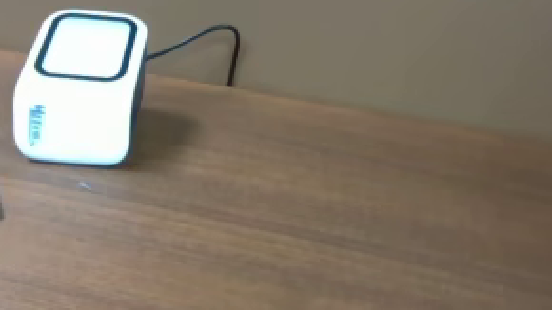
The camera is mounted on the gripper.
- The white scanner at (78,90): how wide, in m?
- 0.095 metres
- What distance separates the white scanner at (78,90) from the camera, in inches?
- 18.3 inches
